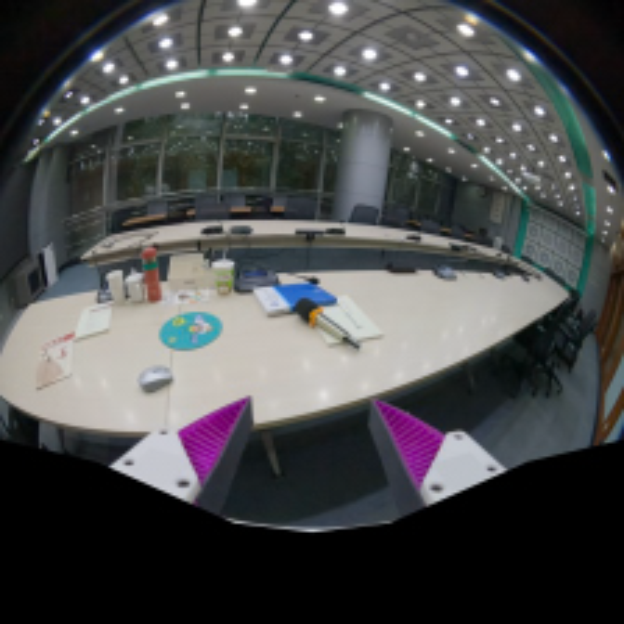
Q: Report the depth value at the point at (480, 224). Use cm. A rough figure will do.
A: 769
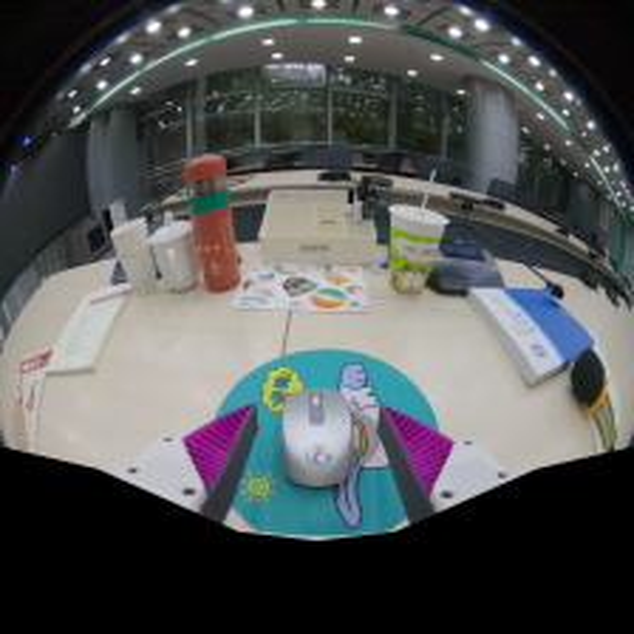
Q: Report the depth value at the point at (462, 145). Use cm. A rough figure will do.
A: 378
